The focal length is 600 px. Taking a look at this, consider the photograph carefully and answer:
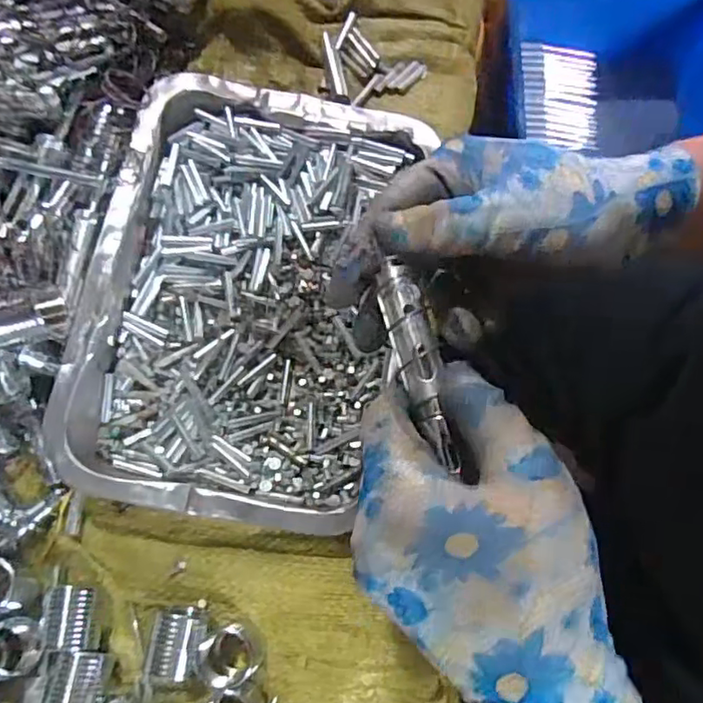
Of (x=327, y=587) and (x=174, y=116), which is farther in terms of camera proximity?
(x=174, y=116)

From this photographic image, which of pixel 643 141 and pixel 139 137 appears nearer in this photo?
pixel 139 137

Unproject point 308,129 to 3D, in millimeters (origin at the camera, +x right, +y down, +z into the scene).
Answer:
(-25, -134, 397)

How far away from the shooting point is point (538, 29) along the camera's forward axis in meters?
0.901

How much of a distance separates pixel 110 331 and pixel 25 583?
0.146m

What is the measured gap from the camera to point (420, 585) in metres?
0.193

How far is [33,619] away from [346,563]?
167 mm

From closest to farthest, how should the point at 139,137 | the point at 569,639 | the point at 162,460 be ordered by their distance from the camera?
the point at 569,639 < the point at 162,460 < the point at 139,137

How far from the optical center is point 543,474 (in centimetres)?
19.7

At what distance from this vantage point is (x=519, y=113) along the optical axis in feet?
3.134

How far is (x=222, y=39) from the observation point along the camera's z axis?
44.3 cm

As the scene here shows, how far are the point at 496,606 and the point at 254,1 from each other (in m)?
0.398

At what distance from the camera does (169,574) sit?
333 millimetres

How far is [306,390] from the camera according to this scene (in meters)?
0.361

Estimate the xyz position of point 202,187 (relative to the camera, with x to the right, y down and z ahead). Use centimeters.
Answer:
(-8.8, -9.6, 38.9)

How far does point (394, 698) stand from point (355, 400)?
0.170m

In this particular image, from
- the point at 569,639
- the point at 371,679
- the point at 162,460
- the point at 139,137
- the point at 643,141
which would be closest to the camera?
the point at 569,639

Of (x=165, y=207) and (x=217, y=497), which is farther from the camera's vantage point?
(x=165, y=207)

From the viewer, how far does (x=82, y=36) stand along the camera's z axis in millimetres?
397

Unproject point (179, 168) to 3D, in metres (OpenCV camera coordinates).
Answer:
(-0.102, -0.107, 0.393)

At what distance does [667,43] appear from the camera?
2.924 ft

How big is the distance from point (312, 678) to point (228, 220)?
0.870 feet

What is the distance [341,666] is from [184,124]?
332 millimetres
